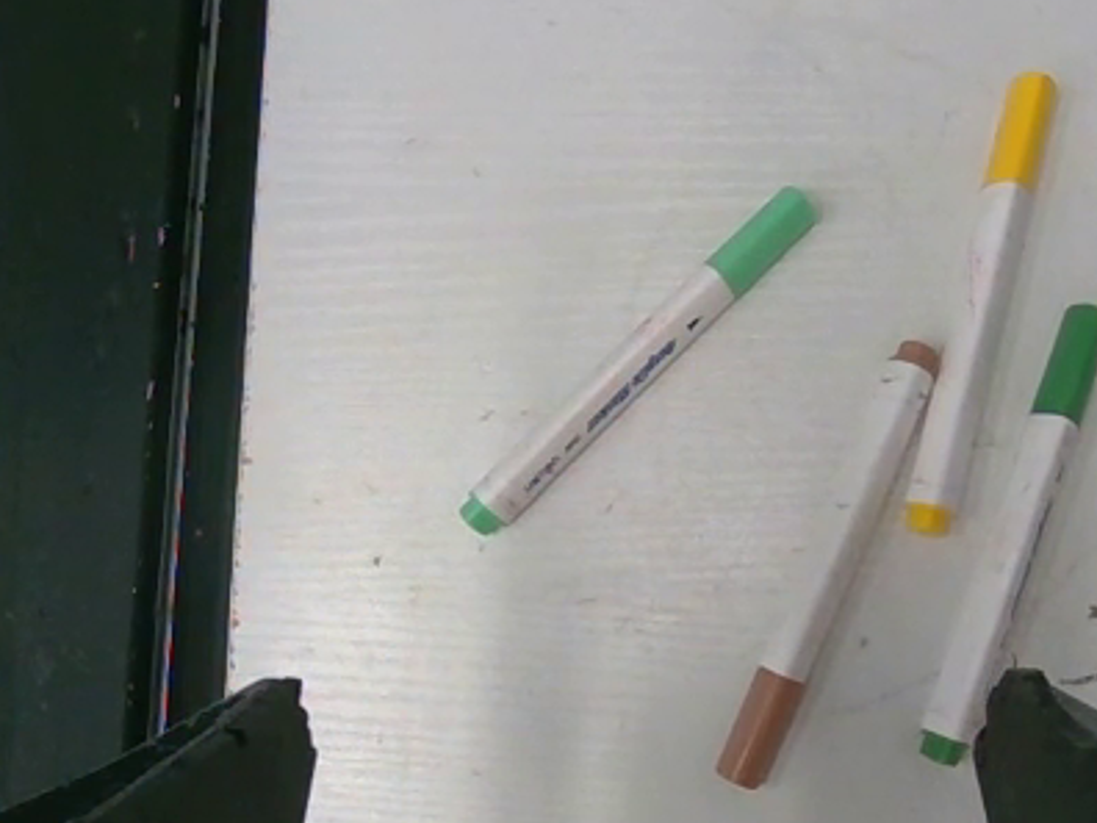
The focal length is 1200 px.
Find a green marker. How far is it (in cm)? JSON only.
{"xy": [768, 234], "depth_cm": 31.5}
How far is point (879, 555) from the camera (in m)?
0.315
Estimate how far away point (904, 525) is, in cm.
31.4
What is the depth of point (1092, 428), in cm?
31.2
